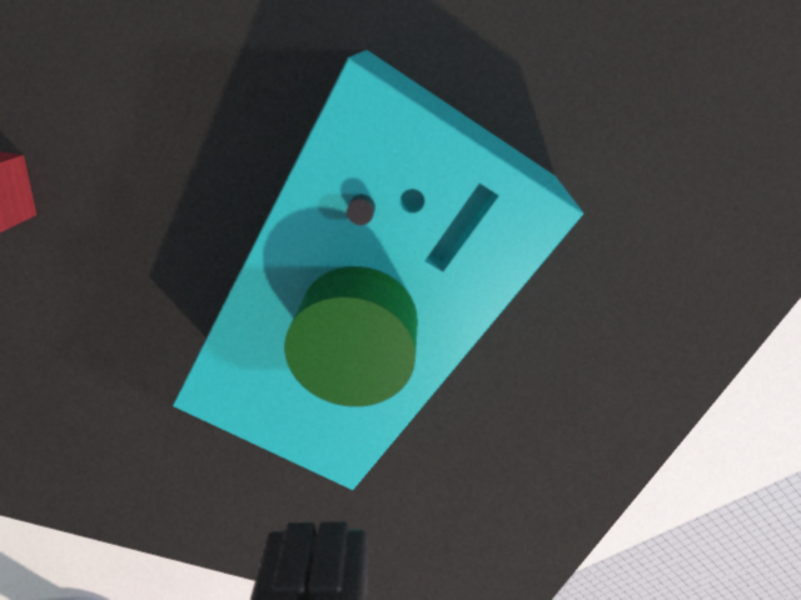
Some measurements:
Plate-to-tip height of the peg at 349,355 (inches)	1.0
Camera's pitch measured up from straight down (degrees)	29
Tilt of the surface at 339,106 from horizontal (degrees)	0
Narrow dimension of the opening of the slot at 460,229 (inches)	0.3
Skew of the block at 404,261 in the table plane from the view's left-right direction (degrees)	59
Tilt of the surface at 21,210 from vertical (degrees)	0
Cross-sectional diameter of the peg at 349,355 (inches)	1.9
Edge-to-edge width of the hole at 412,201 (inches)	0.4
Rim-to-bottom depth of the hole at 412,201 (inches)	0.3
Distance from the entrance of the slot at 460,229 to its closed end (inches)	0.4
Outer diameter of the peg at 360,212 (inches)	0.4
